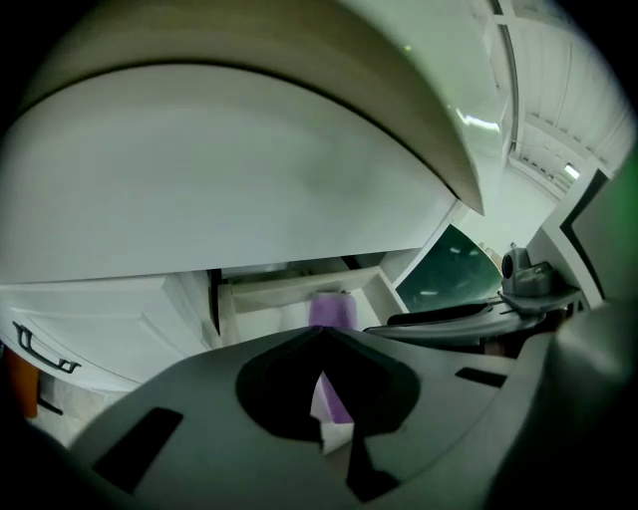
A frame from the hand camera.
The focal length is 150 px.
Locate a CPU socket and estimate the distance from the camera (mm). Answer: I don't see the CPU socket anywhere in the frame.
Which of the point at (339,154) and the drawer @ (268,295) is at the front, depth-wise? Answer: the point at (339,154)
